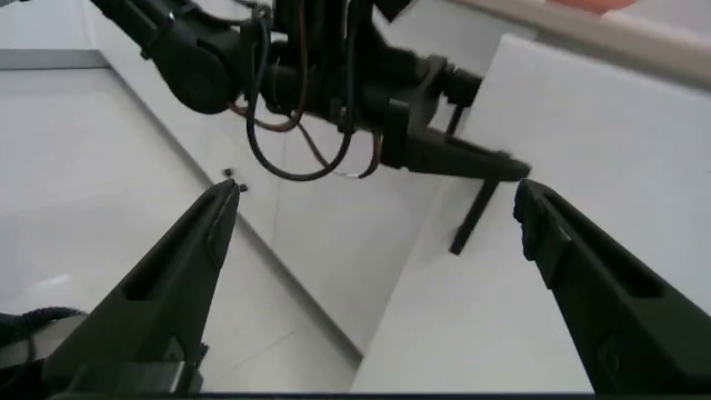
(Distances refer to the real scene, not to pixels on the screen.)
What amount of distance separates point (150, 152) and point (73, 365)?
4.645ft

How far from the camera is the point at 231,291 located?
3.012 ft

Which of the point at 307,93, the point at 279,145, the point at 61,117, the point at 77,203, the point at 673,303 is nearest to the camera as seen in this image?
the point at 673,303

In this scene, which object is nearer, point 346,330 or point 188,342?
point 188,342

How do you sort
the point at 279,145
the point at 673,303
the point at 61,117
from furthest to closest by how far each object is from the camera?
the point at 61,117
the point at 279,145
the point at 673,303

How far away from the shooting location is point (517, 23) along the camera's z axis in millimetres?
386

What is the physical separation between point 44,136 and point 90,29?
2.258 ft

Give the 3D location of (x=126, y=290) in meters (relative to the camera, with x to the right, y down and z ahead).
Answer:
(-0.049, 0.019, 0.078)

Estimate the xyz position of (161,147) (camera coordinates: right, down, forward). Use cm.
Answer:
(-69.6, -19.5, 132.5)

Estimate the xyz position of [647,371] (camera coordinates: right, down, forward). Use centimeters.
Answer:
(5.4, 3.1, 6.6)

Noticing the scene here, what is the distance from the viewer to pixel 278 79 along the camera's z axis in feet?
0.93

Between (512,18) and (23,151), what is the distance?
1525 mm

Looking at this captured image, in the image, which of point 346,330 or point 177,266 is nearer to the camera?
point 177,266

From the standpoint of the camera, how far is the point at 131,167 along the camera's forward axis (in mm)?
1221

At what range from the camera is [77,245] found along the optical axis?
955 millimetres

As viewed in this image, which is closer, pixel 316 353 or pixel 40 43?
pixel 316 353

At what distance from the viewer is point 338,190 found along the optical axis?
0.70 metres

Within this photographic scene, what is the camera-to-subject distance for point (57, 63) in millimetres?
1680

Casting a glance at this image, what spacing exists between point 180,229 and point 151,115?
1640 millimetres

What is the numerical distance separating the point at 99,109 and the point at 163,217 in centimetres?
75.4

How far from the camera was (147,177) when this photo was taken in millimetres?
1191

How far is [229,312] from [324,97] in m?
0.74

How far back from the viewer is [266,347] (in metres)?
0.82
